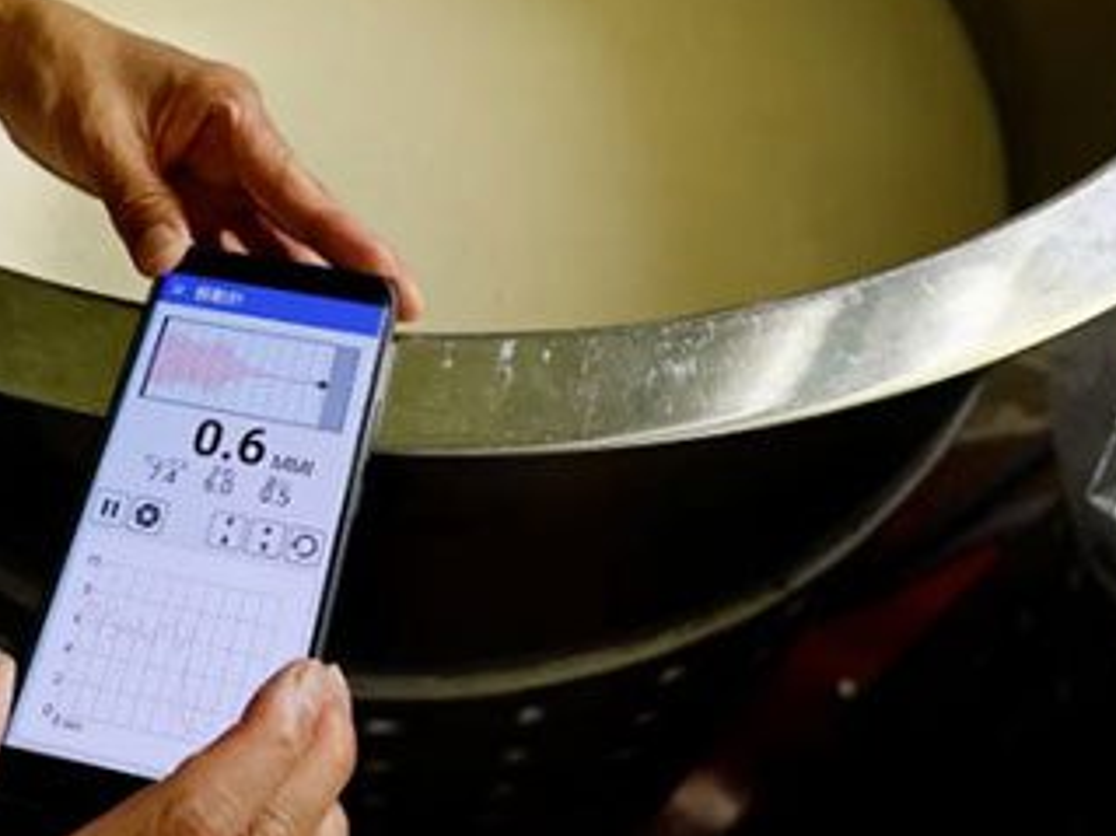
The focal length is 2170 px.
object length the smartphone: 145 mm
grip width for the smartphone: 62 mm
